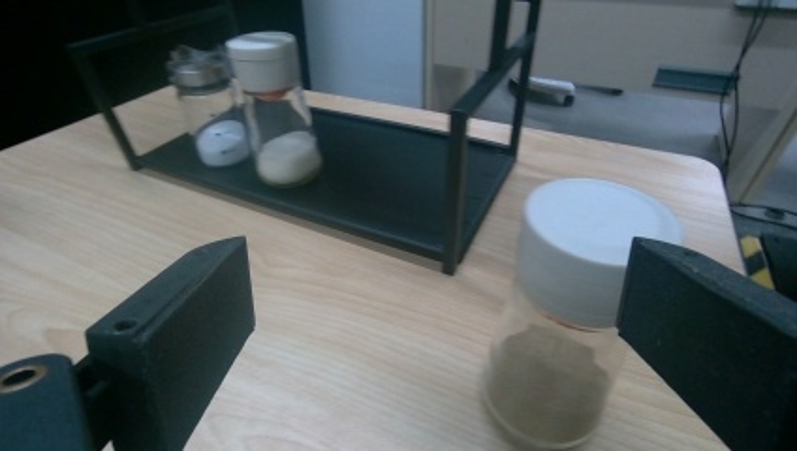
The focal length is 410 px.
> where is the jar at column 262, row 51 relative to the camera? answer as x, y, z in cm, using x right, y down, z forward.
[-11.0, -14.1, 33.1]
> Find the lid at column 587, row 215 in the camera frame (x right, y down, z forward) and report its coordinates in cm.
[7.4, -0.4, 15.9]
